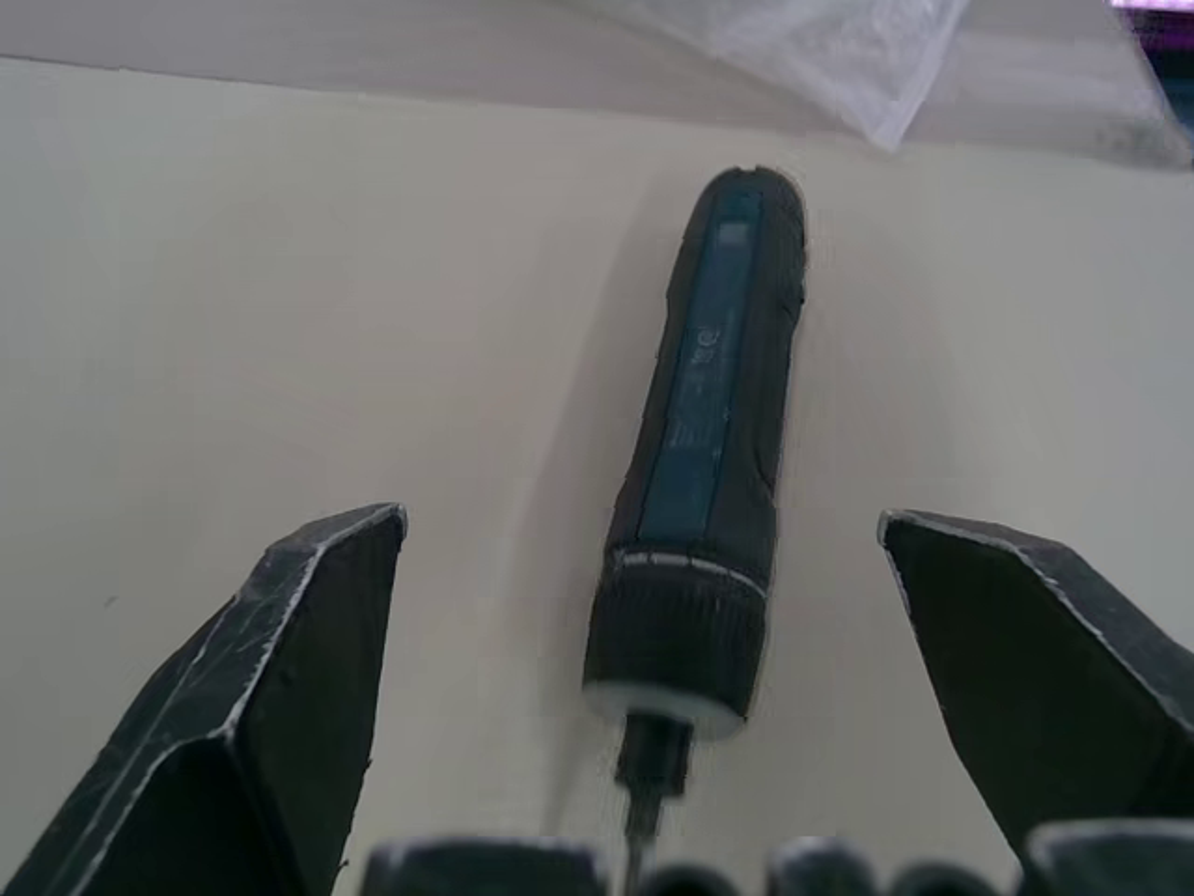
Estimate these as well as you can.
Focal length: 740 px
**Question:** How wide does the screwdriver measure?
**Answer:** 0.035 meters.

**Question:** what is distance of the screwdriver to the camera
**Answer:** 0.168 meters.

